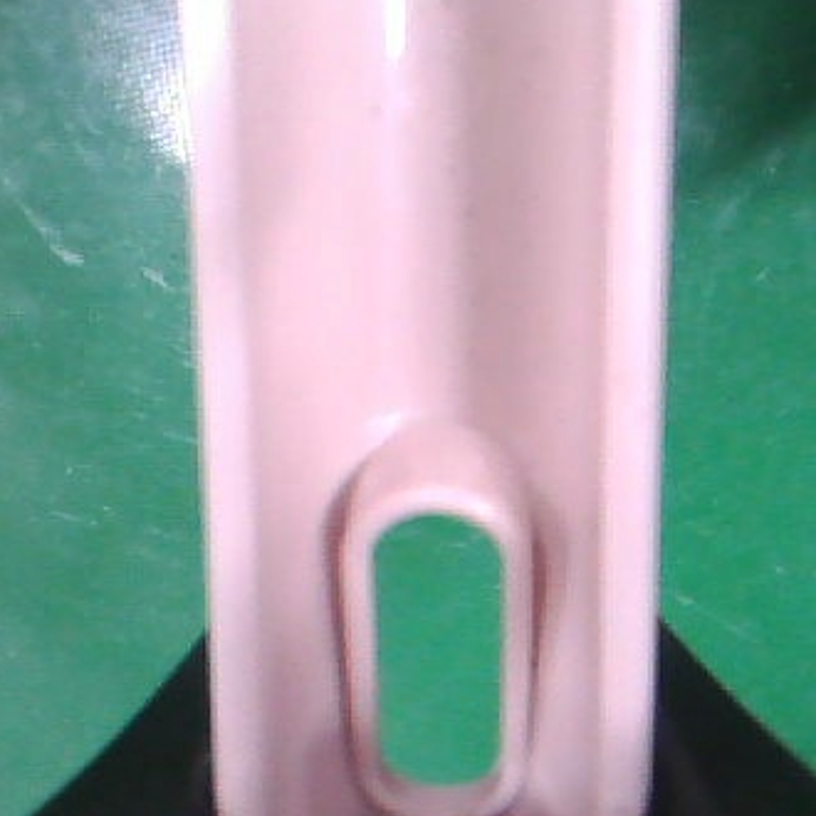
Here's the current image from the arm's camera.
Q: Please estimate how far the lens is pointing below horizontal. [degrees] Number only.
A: 53
